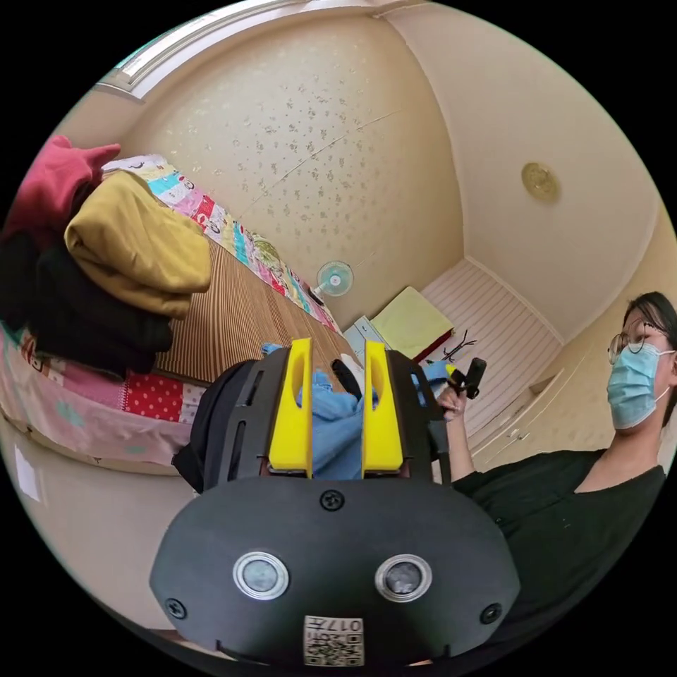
The distance between the lens and the point at (426,250) is 11.2 ft.
Between the point at (186,380) and the point at (433,278), the one that comes first in depth is the point at (186,380).
Of the two, the point at (475,263) and the point at (444,183), the one nearest the camera is the point at (444,183).
The depth at the point at (374,244) is 9.3 ft.
As far as I can tell, the point at (379,249) is 9.7 ft from the camera.
